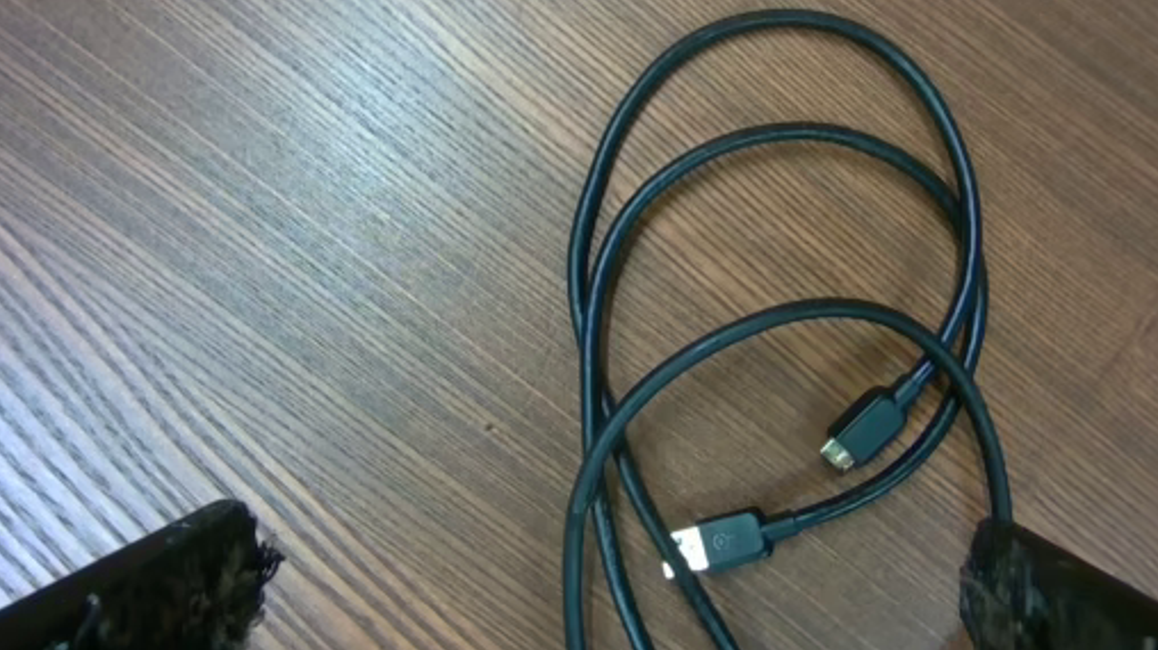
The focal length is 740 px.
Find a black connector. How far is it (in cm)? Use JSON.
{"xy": [865, 429], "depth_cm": 21.8}
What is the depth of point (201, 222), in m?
0.221
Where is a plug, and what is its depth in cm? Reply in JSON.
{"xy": [723, 543], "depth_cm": 21.2}
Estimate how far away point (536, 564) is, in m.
0.218
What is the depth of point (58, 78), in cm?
22.2
